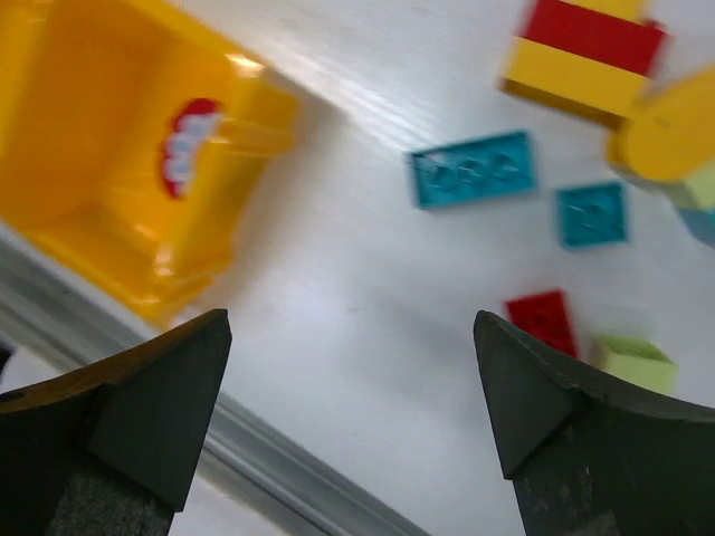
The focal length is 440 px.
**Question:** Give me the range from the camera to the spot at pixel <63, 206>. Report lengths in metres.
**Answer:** 0.282 metres

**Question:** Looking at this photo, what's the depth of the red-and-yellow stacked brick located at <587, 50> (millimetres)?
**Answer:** 200 millimetres

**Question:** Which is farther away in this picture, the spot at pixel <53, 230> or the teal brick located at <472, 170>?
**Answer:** the spot at pixel <53, 230>

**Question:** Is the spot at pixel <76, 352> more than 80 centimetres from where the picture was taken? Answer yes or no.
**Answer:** no

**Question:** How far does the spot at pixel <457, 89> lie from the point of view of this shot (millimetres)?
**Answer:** 244 millimetres

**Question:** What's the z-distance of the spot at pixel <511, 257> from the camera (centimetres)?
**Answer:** 25.5 centimetres

